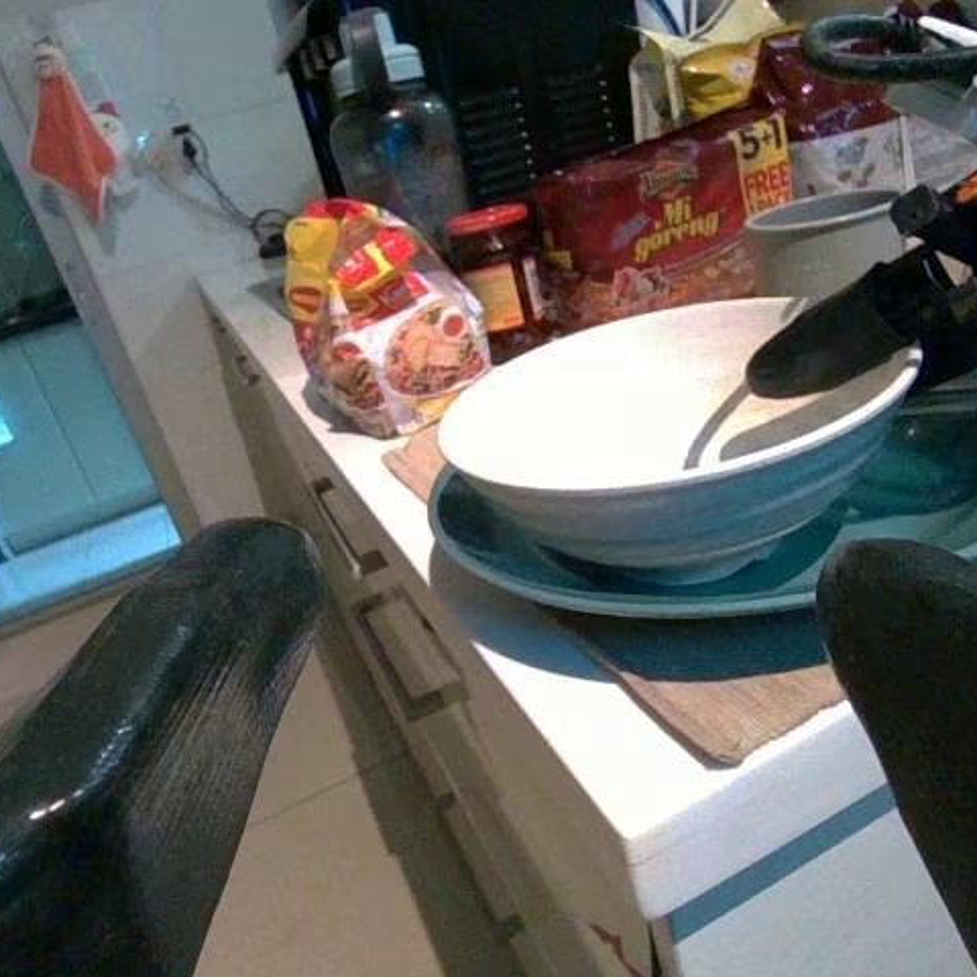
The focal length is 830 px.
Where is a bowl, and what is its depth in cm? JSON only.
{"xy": [621, 438], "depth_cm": 33.0}
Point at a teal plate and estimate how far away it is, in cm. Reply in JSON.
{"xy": [951, 483], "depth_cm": 27.5}
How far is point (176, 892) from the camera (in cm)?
6.8
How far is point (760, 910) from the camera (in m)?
0.255
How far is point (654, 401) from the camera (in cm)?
33.5
